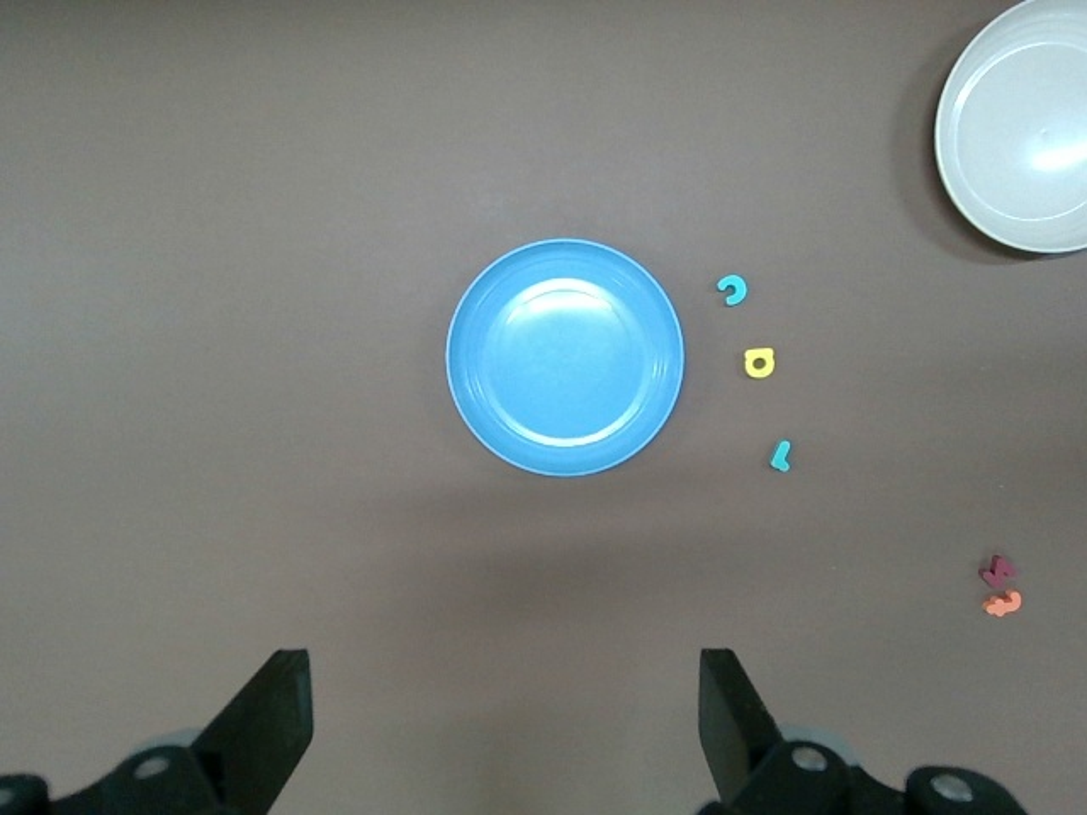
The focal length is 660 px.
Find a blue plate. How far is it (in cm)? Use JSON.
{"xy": [564, 348], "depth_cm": 56.2}
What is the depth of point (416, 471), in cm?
58.5
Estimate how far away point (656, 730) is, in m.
0.609
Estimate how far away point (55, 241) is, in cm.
56.7
